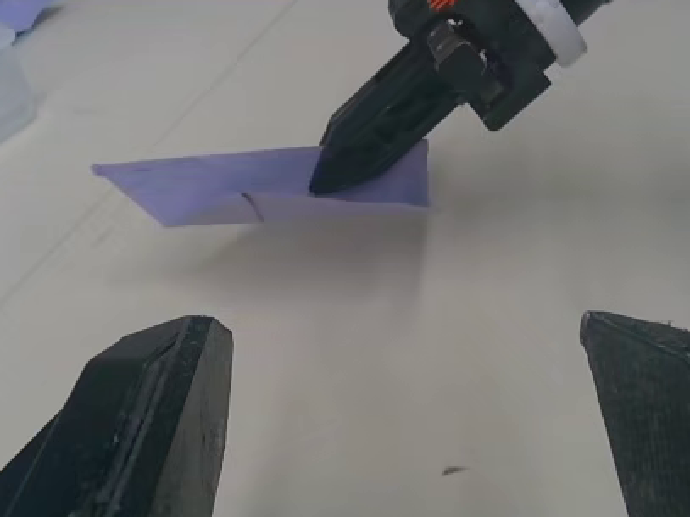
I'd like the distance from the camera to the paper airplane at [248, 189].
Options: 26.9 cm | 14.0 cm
26.9 cm
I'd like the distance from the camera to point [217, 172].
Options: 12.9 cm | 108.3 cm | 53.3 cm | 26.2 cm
26.2 cm
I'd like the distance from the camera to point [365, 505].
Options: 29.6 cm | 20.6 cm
20.6 cm
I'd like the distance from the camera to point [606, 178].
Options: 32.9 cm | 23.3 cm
32.9 cm
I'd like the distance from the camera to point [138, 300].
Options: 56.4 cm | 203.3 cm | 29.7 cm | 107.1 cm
29.7 cm
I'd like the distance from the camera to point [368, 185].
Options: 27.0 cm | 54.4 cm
27.0 cm
